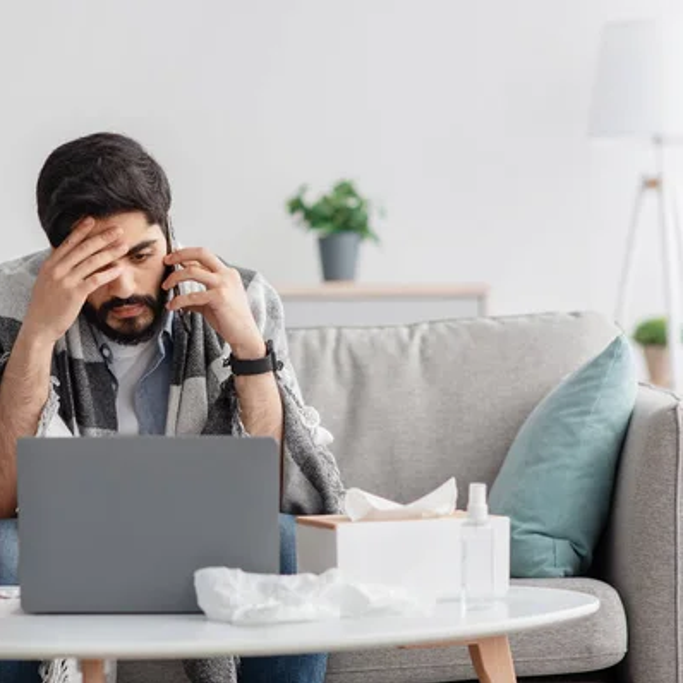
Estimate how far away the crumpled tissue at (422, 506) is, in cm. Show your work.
Edge pixels: (343, 506), (458, 495)
Physical size: about 15.5 cm
Size in the image = sqrt((458 - 343)^2 + (506 - 495)^2) = 116 px
Focal length: about 2520 px
Depth = focal length * physical size / size in the image = 2520 * 15.5 / 116 = 336.7 cm
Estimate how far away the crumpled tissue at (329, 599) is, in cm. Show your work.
Edge pixels: (196, 597), (435, 599)
Physical size: about 30.1 cm
Size in the image = sqrt((435 - 196)^2 + (599 - 597)^2) = 239 px
Depth = focal length * physical size / size in the image = 2520 * 30.1 / 239 = 317.4 cm
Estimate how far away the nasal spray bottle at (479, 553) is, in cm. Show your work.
Edge pixels: (477, 482), (476, 605)
Physical size: about 16.5 cm
Size in the image = sqrt((477 - 476)^2 + (605 - 482)^2) = 123 px
Depth = focal length * physical size / size in the image = 2520 * 16.5 / 123 = 338.0 cm
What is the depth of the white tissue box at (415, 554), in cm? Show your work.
Edge pixels: (296, 554), (509, 554)
Physical size: about 28.3 cm
Size in the image = 509 - 296 = 213 px
Depth = focal length * physical size / size in the image = 2520 * 28.3 / 213 = 334.8 cm
